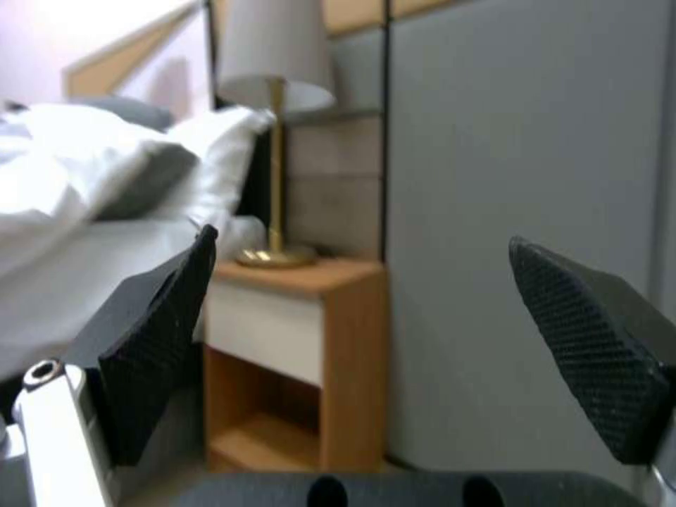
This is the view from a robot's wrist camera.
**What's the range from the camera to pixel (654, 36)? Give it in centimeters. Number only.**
63.0

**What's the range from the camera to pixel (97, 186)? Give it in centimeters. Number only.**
72.1

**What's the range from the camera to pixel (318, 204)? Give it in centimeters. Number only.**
106.5

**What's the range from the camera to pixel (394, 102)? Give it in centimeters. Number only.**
90.8

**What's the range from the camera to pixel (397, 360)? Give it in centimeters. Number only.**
96.1

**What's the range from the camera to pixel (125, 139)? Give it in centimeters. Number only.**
81.2

